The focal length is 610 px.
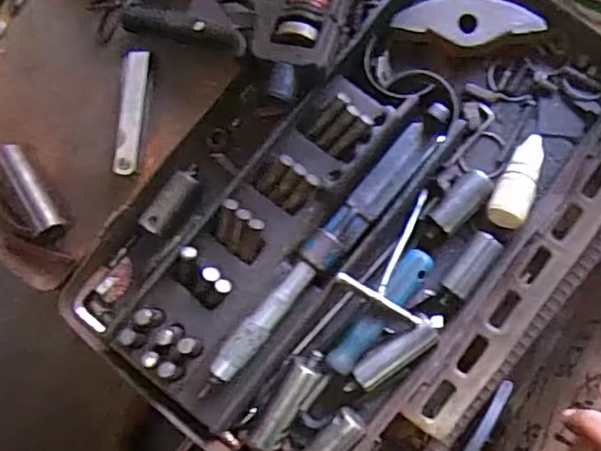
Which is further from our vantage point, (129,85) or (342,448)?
(129,85)

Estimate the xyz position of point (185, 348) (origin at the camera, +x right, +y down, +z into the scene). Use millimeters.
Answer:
(-66, 71, 362)

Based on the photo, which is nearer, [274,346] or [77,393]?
[274,346]

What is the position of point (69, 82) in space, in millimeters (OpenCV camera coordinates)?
(-161, -101, 454)

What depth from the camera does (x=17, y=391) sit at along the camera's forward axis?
764 millimetres

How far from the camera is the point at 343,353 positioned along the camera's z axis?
1.192 feet

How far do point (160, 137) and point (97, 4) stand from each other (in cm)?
11.1

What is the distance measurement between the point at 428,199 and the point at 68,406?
57.0 centimetres

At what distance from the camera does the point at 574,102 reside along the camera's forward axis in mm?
391

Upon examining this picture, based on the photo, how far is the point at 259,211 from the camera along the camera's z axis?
1.234ft

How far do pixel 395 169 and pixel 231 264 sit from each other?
121mm

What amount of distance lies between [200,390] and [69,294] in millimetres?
110

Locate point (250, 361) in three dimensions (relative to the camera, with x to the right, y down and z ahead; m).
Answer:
(-0.029, 0.080, 0.361)

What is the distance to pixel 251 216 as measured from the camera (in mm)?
376

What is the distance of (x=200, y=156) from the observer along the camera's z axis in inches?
16.47

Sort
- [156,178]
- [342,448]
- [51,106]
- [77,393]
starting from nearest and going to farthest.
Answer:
[342,448], [156,178], [51,106], [77,393]

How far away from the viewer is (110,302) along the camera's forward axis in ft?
1.35

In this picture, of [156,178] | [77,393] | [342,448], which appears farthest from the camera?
[77,393]

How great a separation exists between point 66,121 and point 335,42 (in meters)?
0.20

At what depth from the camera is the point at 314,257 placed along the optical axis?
1.197 feet

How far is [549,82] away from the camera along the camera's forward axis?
39.6 centimetres

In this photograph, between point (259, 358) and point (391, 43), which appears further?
point (391, 43)

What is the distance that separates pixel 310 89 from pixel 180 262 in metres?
0.13
